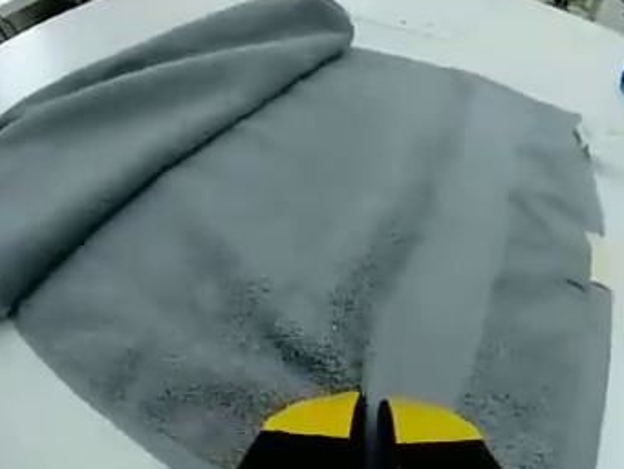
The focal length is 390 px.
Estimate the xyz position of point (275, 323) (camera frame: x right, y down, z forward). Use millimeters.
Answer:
(-13, 31, 131)

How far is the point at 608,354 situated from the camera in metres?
0.12

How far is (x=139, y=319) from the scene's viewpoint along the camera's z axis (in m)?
0.13

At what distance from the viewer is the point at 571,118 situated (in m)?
0.25

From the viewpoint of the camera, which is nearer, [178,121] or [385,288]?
[385,288]

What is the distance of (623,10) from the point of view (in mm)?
1432

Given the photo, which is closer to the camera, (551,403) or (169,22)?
(551,403)

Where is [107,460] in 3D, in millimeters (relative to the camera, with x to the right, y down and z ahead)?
(-72, 76, 101)

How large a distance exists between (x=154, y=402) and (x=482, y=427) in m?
0.10

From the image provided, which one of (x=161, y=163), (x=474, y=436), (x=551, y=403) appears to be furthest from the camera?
(x=161, y=163)

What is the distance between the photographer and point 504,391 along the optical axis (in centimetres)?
10.9

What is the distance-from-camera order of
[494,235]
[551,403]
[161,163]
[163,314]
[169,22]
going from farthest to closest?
[169,22]
[161,163]
[494,235]
[163,314]
[551,403]

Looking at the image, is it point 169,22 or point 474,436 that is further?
point 169,22

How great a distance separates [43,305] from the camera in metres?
0.13

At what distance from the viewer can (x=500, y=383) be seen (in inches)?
4.37

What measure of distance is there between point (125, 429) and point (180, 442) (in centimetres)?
2.2

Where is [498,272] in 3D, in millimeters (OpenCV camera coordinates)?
(76, 16, 144)

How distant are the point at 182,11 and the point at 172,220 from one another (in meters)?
0.44

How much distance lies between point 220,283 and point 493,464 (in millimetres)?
109

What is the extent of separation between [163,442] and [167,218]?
0.317 feet

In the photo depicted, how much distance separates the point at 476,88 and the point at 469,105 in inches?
1.34

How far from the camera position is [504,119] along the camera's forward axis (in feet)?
0.76

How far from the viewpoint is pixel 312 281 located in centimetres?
14.3
